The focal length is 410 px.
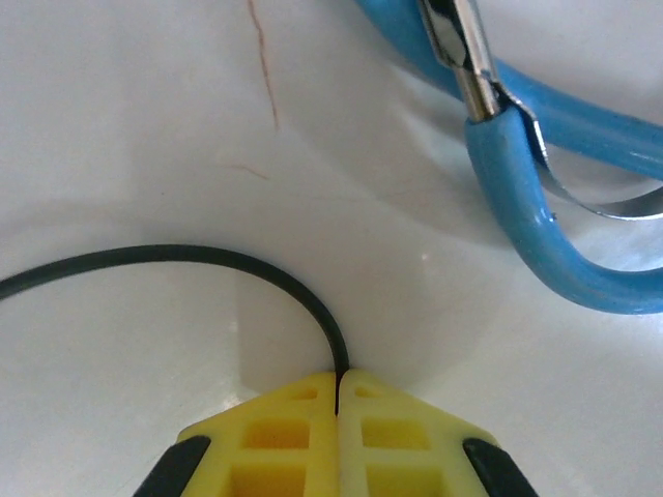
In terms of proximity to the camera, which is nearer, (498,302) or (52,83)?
(52,83)

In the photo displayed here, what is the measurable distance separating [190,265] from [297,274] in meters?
0.020

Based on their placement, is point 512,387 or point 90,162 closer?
point 90,162

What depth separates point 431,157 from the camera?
72 millimetres

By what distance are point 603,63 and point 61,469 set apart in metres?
0.136

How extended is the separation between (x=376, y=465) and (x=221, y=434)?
0.083 ft

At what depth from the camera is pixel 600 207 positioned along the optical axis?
7.4 cm

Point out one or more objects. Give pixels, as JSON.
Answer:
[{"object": "black cable", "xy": [207, 254]}]

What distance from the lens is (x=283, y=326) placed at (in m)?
0.082

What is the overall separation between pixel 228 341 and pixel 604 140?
3.02 inches

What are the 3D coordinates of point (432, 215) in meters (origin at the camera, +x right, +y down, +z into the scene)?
(0.019, -0.006, 0.076)

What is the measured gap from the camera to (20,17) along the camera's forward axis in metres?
0.060

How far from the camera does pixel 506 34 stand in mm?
65

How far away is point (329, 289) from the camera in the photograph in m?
0.080

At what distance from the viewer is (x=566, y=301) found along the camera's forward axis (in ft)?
0.279

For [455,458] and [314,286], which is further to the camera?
[314,286]

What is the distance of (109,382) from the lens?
3.31 inches

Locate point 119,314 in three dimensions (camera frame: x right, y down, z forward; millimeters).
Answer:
(-41, 13, 79)
